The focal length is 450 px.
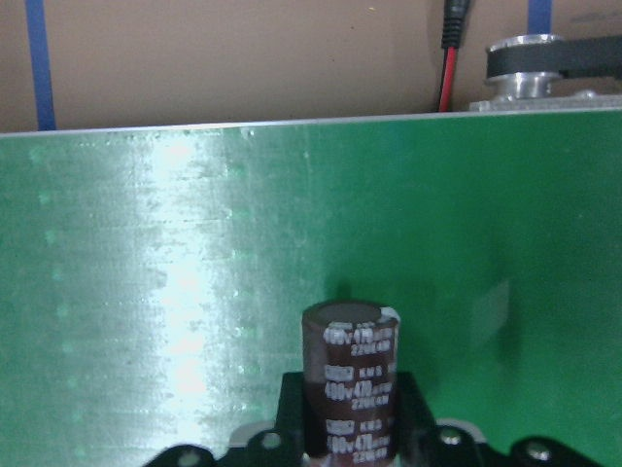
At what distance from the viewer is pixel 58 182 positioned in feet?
0.549

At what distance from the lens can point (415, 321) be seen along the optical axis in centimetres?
15.7

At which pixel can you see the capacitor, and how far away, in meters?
(350, 375), 0.132 meters

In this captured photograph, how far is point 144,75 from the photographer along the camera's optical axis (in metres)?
0.224

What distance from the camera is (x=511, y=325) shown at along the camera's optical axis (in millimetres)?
152

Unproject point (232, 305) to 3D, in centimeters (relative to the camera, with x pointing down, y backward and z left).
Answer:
(2.7, -16.5, 3.1)

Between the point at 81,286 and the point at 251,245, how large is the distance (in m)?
0.070

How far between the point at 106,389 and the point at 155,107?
0.134 m

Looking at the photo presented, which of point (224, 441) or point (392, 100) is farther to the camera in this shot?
point (392, 100)

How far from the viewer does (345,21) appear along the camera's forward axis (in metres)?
0.207

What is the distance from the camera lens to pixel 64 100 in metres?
0.231

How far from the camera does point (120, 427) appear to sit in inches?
7.03

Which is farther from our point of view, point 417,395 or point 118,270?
point 118,270

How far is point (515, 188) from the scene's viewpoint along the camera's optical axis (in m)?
0.145

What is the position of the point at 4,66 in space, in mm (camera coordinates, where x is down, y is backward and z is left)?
(-86, -233, 163)

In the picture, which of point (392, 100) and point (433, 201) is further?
point (392, 100)

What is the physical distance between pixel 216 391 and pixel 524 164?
13.6cm

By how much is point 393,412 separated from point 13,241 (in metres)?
0.155
